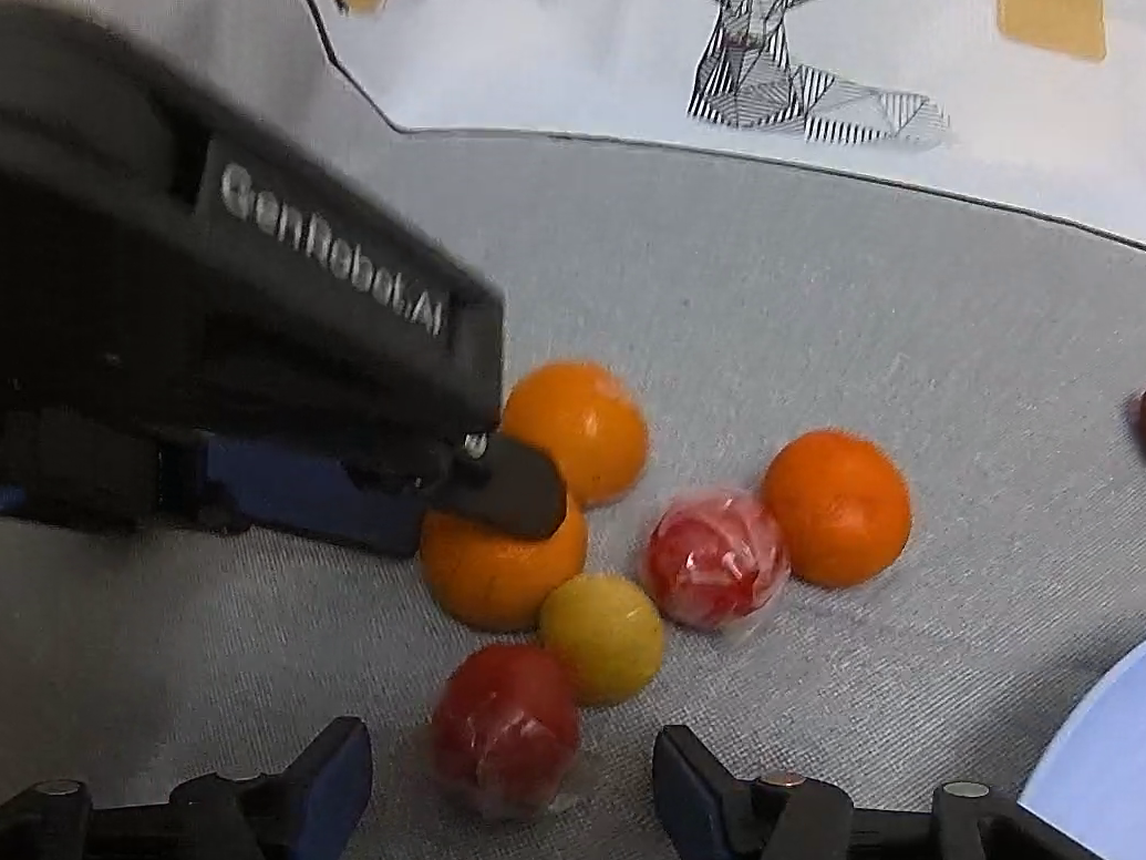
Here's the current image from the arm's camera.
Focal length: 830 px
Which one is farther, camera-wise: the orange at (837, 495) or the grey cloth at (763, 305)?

The grey cloth is more distant.

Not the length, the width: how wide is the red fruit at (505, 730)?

2.9cm, roughly.

